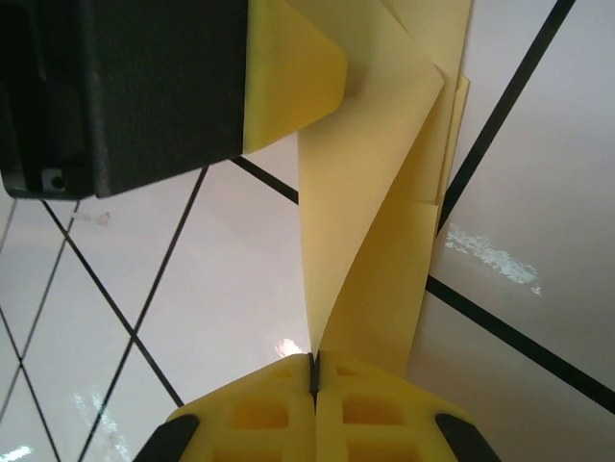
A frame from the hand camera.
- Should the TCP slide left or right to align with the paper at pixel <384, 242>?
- right
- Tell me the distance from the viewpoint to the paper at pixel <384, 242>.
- 11.0 cm
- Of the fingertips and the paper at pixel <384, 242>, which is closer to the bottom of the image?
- the fingertips
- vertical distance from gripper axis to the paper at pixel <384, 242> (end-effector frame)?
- 2.1 cm up
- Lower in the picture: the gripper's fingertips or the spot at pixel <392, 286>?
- the gripper's fingertips
